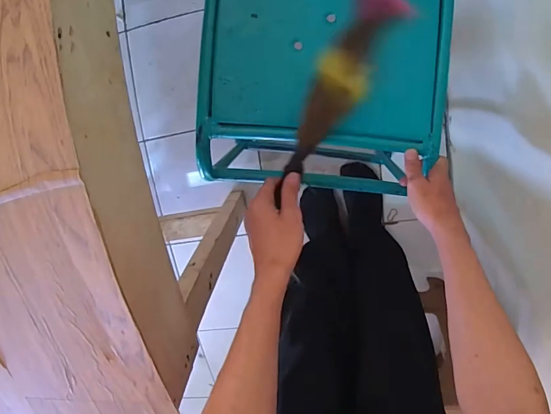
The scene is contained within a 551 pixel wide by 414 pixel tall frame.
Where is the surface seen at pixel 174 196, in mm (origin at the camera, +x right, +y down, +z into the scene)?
(-271, -35, 1053)

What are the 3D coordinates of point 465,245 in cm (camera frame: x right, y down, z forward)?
(21.2, 3.8, 41.1)

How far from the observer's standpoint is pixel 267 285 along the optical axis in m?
0.440

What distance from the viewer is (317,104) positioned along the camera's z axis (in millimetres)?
490

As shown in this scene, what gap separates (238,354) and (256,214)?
173mm

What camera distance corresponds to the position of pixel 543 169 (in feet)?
1.627

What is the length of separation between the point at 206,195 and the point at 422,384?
699 mm

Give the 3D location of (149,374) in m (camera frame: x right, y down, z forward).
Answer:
(-0.139, 0.170, 0.384)

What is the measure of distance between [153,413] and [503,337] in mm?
388

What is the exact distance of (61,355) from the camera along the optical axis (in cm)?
38.9

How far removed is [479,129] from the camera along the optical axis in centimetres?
73.5

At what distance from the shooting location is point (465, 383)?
311 mm

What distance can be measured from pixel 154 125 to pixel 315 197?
454 millimetres

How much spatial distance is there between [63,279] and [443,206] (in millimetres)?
430

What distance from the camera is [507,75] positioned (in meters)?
0.565

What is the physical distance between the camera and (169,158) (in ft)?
3.347

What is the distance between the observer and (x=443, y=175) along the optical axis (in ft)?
1.630
